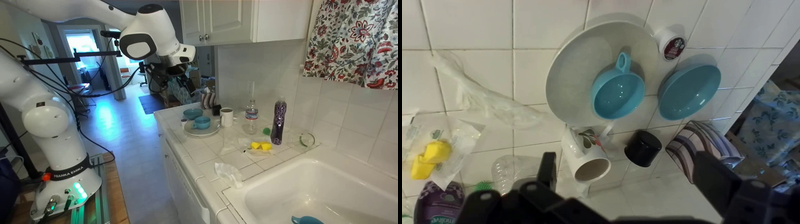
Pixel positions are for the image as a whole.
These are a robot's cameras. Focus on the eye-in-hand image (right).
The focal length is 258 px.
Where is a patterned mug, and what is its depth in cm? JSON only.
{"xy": [589, 155], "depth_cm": 50.1}
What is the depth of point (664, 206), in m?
0.808
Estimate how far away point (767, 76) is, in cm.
67.3
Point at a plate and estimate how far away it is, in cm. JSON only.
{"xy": [572, 80], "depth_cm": 47.3}
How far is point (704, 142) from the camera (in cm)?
65.8
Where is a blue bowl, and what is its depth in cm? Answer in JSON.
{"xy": [689, 91], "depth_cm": 57.9}
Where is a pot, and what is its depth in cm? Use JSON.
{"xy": [642, 148], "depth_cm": 60.6}
